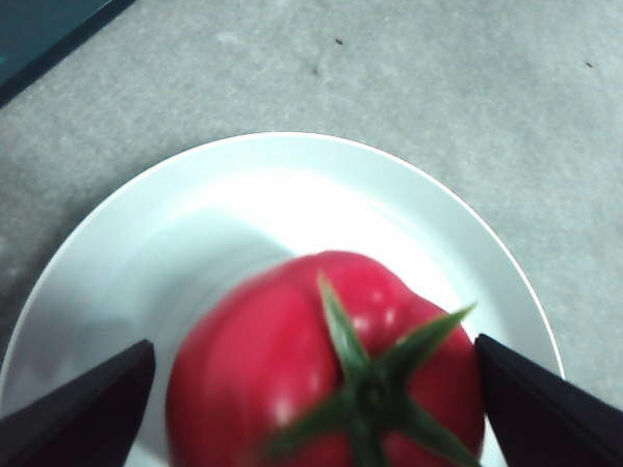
Point (593, 199) vs point (120, 439): is the first one farther from the camera? True or false? -> True
For this image, determine the depth of point (81, 208). Give it in cm. -> 16.7
Find the distance between point (409, 466) and the camera. Give it in cm. -> 9.3
What depth does the camera see point (157, 74) at? Give it in cm. -> 19.5
Say the depth of point (105, 269). Give it in cm. -> 15.2
what is distance between point (157, 74) and point (120, 439)
Give it in cm. -> 14.4
Can you measure point (105, 269) to point (81, 208)? Give it in cm. -> 2.9
